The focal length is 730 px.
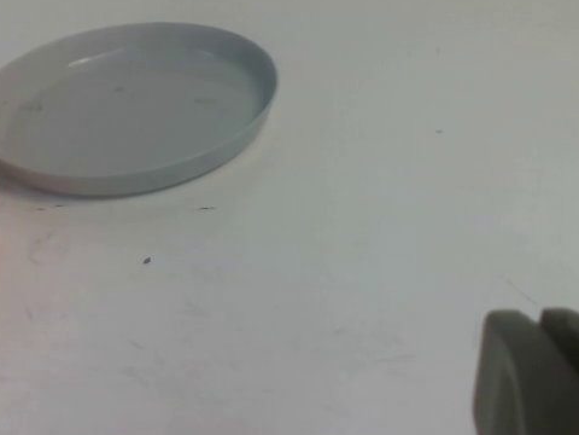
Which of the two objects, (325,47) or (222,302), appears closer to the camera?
(222,302)

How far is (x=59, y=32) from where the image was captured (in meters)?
0.556

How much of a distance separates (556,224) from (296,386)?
0.156m

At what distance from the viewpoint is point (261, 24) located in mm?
552

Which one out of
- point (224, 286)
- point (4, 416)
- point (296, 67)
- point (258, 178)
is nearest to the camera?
point (4, 416)

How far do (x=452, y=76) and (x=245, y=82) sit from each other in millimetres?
132

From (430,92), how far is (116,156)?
19.6 cm

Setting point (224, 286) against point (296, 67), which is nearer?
point (224, 286)

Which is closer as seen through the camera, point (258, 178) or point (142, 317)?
point (142, 317)

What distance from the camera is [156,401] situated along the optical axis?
277 mm

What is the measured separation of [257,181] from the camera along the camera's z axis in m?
0.390

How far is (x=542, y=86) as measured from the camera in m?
0.460

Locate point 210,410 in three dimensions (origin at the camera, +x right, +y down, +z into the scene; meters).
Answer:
(-0.030, 0.072, 0.273)

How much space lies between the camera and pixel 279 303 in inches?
12.47

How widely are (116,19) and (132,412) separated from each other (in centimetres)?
38.2

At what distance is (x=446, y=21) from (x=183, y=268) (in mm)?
310

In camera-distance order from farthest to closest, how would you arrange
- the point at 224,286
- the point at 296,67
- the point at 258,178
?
the point at 296,67 > the point at 258,178 > the point at 224,286

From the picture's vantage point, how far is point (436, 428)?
0.265m

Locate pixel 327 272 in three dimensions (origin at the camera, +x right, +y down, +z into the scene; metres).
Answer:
(0.017, 0.025, 0.332)

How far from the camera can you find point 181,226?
1.188 feet

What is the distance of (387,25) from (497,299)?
284 millimetres

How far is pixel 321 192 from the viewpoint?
38.0cm

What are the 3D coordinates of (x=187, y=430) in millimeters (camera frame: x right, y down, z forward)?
(-37, 78, 266)
